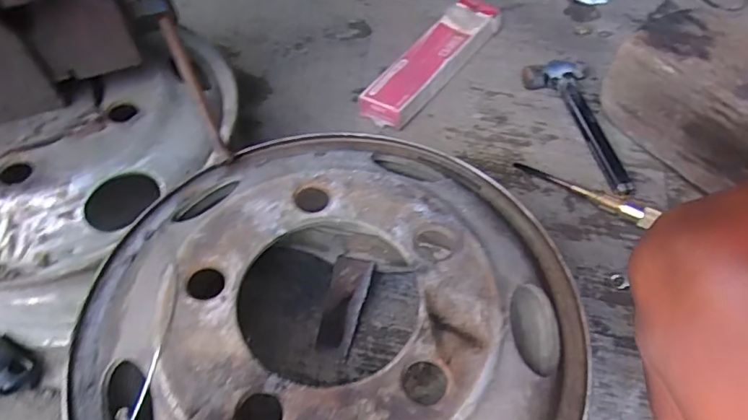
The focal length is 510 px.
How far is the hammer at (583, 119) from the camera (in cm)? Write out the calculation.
Opposite edges: (525, 66), (632, 191)
Physical size across the view: about 25.6 cm
Apparent size = sqrt((632 - 525)^2 + (191 - 66)^2) = 165 px
Distance = focal length * physical size / apparent size = 510 * 25.6 / 165 = 79.1 cm
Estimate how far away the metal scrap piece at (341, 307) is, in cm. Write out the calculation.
Opposite edges: (356, 258), (329, 355)
Physical size across the view: about 12.1 cm
Apparent size = sqrt((356 - 329)^2 + (355 - 258)^2) = 101 px
Distance = focal length * physical size / apparent size = 510 * 12.1 / 101 = 61.1 cm
